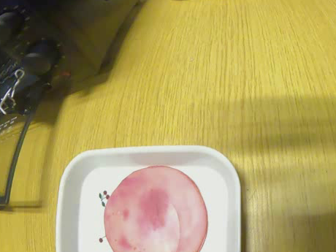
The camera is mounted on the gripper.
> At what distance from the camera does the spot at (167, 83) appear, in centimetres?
22.2 centimetres
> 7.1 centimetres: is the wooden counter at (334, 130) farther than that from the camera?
Yes
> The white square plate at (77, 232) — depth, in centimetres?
17.3 centimetres
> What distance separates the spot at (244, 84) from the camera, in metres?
0.188 metres
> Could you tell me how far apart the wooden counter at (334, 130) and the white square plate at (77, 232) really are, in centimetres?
22.4 centimetres
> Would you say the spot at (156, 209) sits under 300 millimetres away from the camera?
Yes
